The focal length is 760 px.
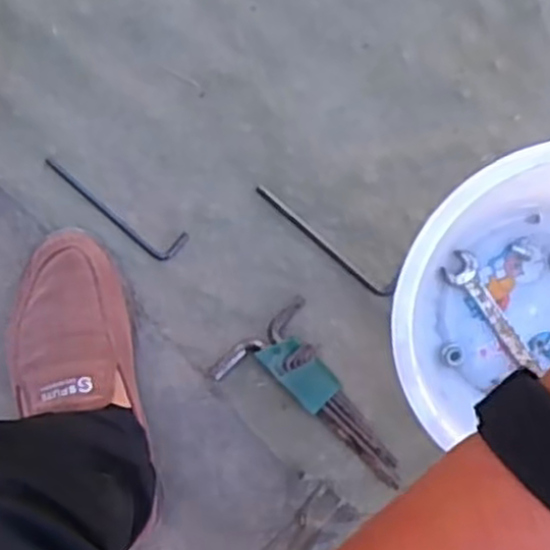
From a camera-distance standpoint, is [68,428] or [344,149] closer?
[68,428]

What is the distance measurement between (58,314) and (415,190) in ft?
0.963

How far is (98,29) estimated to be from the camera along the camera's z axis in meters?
0.584

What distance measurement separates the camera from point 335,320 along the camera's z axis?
627 mm

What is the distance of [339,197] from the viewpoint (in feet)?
2.027

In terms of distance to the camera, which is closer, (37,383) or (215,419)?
(37,383)

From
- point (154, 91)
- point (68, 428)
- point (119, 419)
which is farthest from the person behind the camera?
point (154, 91)

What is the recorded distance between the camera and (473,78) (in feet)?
2.033

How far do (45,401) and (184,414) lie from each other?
120 mm

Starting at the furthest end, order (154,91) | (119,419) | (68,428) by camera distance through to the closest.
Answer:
(154,91) > (119,419) > (68,428)

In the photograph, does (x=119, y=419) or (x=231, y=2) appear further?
(x=231, y=2)

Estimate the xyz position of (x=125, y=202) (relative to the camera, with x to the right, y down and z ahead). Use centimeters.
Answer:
(-11.9, -5.8, 60.3)

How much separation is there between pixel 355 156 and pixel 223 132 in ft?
0.345

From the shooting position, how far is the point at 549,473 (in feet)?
0.638

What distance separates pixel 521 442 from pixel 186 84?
45.6 cm

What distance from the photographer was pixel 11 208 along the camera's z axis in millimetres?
588

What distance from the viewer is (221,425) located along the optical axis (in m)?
0.625

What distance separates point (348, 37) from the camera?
1.996 ft

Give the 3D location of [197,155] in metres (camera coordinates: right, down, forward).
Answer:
(-0.062, -0.093, 0.605)

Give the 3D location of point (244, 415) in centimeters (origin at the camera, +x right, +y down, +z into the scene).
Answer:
(-2.5, 11.7, 62.9)

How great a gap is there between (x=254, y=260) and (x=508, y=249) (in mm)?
201

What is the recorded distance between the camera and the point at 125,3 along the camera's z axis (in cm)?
58.8
